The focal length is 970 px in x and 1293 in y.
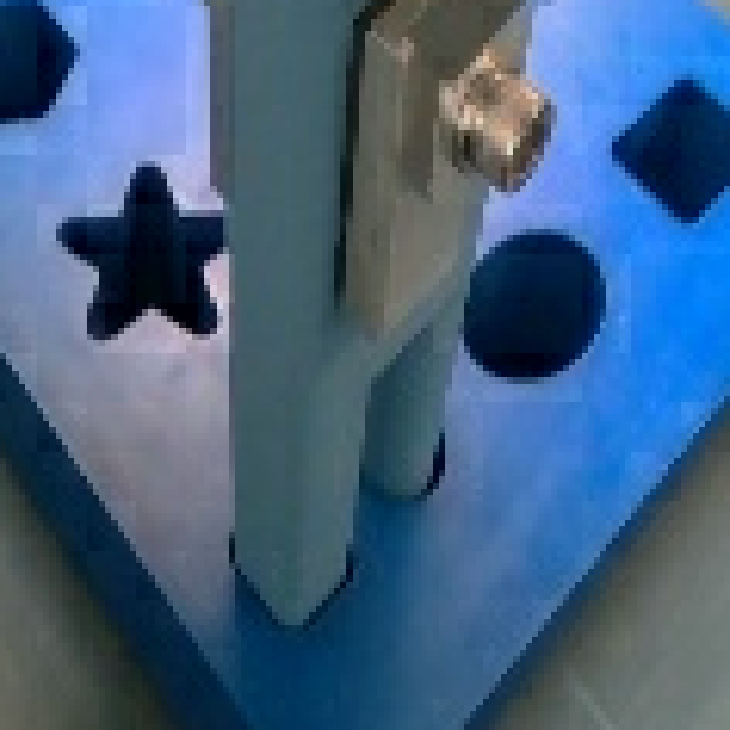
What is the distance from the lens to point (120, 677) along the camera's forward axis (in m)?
0.243

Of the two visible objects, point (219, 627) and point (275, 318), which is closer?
point (275, 318)

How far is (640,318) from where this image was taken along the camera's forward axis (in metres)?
0.259

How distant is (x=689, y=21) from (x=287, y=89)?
22.6 centimetres

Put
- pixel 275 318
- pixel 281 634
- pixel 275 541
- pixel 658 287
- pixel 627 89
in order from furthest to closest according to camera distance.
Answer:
pixel 627 89, pixel 658 287, pixel 281 634, pixel 275 541, pixel 275 318

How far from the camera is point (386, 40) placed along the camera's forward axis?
12.3 cm

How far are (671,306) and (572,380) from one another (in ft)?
0.118

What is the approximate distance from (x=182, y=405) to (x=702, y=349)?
5.22 inches

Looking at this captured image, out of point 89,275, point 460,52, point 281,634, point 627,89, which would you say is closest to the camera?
point 460,52

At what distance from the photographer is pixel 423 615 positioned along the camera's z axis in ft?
0.689

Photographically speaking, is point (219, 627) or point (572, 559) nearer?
point (219, 627)

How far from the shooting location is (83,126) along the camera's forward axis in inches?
10.24

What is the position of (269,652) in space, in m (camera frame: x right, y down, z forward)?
(-0.020, 0.045, 0.200)

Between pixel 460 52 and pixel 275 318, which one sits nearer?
pixel 460 52

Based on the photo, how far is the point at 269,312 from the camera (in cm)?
15.3

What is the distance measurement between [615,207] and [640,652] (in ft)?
0.302

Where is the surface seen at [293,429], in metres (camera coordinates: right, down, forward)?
(-0.012, 0.008, 0.162)

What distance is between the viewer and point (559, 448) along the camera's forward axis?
0.236m

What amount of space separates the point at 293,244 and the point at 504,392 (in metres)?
0.109

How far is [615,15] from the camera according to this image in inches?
12.40

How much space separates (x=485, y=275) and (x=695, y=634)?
95 mm

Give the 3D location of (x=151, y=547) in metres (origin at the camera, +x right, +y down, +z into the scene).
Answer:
(-0.047, 0.030, 0.207)

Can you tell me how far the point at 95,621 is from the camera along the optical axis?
24.9cm
